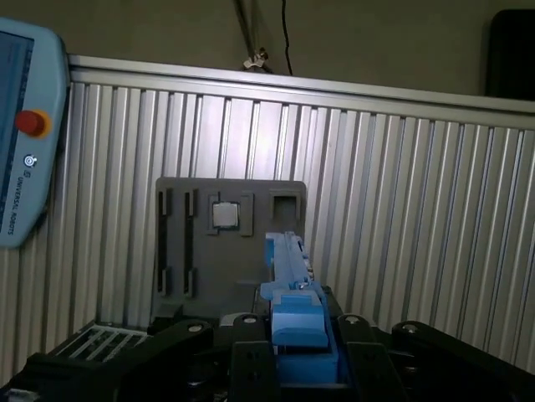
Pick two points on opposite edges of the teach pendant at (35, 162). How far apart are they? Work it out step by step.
True span ≈ 28.2 cm
Edges: (35, 26), (35, 237)
Span in the image = 237 - 26 = 211 px
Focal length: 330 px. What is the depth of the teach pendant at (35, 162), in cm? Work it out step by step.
Depth = focal length · true span / span in the image = 330 · 28.2 / 211 = 44.1 cm
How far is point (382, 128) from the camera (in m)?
0.443
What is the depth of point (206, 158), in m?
0.454
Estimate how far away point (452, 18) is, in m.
1.195
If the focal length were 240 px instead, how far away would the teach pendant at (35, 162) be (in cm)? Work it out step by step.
Depth = focal length · true span / span in the image = 240 · 28.2 / 211 = 32.1 cm
